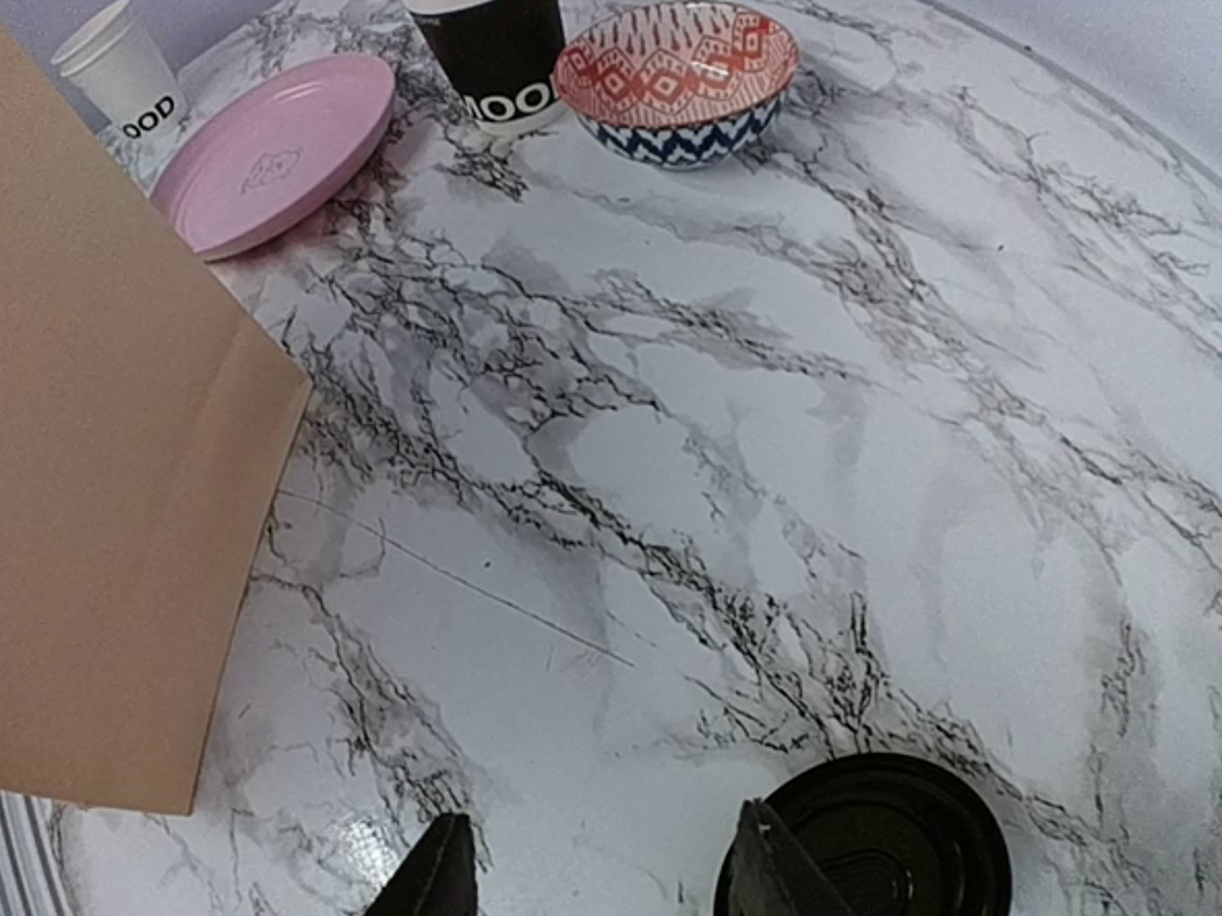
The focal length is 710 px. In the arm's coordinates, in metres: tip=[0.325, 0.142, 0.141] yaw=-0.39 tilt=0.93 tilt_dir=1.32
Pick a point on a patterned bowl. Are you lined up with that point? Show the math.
Patterned bowl: at (675, 85)
Where the gripper would land if lowered vertically: (676, 829)
Gap right in the image ≈ 0.026 m
Gap up in the image ≈ 0.351 m
Image right, in the arm's axes = (cos(yaw), sin(yaw)) = (cos(-0.39), sin(-0.39)) = (0.925, -0.380)
Image up, in the arm's axes = (-sin(yaw), cos(yaw)) = (0.380, 0.925)
Move = gap right * image right + gap up * image up = 0.026 * (0.925, -0.380) + 0.351 * (0.380, 0.925) = (0.157, 0.315) m
Target = tip + move = (0.325, 0.142) + (0.157, 0.315) = (0.482, 0.457) m
Length of the move = sqrt(0.157^2 + 0.315^2) = 0.352 m
Lined up (within 0.02 m)? 0.352 >= 0.02, so no
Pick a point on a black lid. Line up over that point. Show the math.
Black lid: at (904, 840)
Where the gripper would land if lowered vertically: (676, 829)
Gap right in the image ≈ 0.071 m
Gap up in the image ≈ -0.011 m
Image right, in the arm's axes = (cos(yaw), sin(yaw)) = (cos(-0.39), sin(-0.39)) = (0.925, -0.380)
Image up, in the arm's axes = (-sin(yaw), cos(yaw)) = (0.380, 0.925)
Move = gap right * image right + gap up * image up = 0.071 * (0.925, -0.380) + (-0.011) * (0.380, 0.925) = (0.061, -0.037) m
Target = tip + move = (0.325, 0.142) + (0.061, -0.037) = (0.386, 0.105) m
Length of the move = sqrt(0.061^2 + (-0.037)^2) = 0.071 m
Lined up before the move (within 0.02 m)? 0.071 >= 0.02, so no
